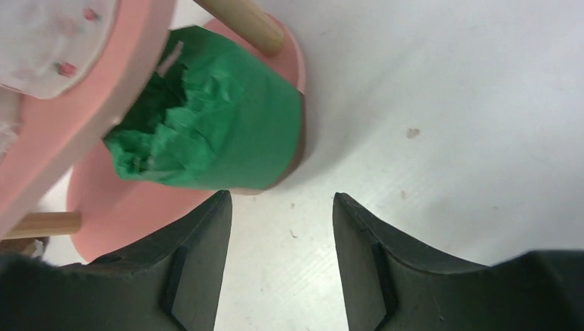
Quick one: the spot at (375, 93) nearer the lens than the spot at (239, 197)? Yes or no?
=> Yes.
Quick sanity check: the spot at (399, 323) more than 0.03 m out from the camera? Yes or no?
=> Yes.
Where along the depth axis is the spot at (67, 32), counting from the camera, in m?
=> 0.161
